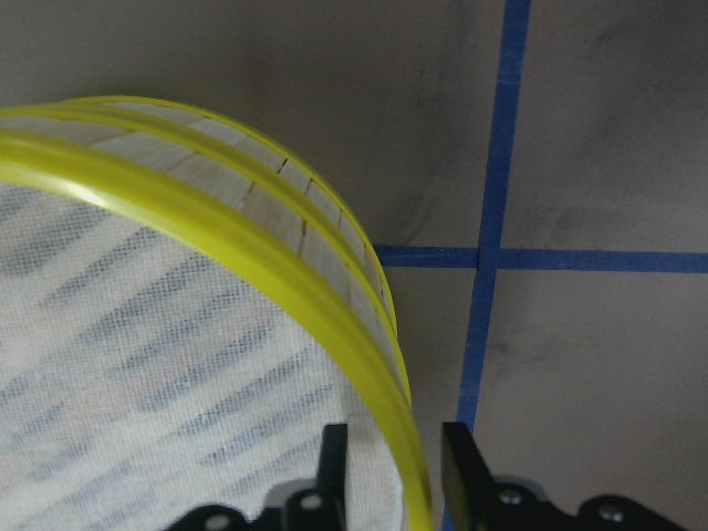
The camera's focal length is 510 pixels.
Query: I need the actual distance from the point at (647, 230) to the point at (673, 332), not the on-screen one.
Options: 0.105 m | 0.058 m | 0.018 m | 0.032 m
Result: 0.058 m
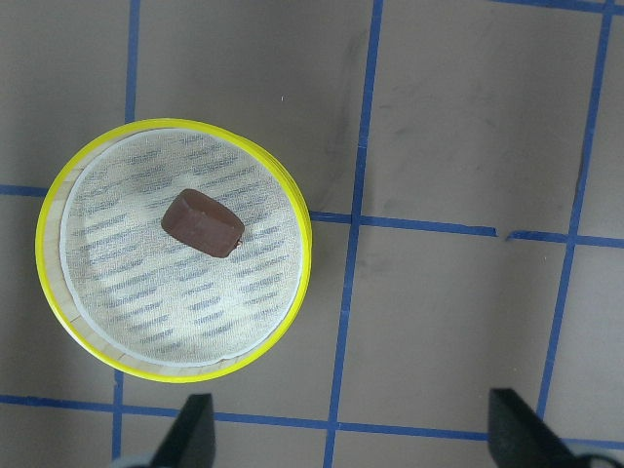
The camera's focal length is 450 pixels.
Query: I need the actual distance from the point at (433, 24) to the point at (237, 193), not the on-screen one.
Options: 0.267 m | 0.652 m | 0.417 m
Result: 0.267 m
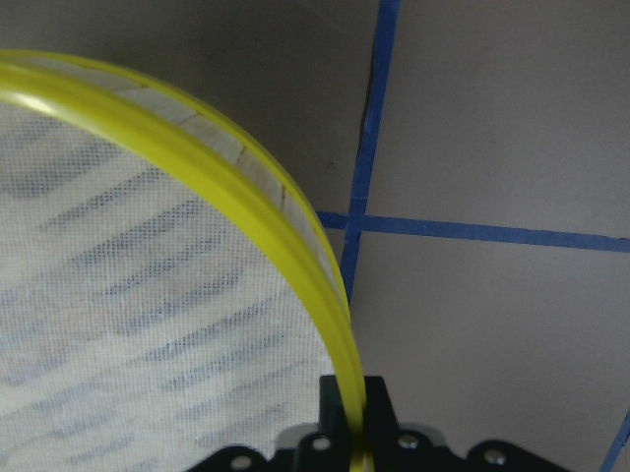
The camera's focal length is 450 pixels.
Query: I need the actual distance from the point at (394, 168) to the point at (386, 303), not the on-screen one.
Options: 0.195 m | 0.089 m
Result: 0.089 m
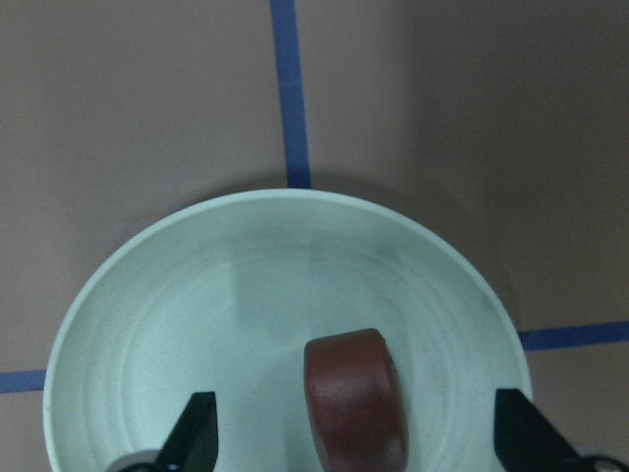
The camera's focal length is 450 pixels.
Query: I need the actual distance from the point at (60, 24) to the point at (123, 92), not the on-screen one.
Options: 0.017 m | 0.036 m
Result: 0.036 m
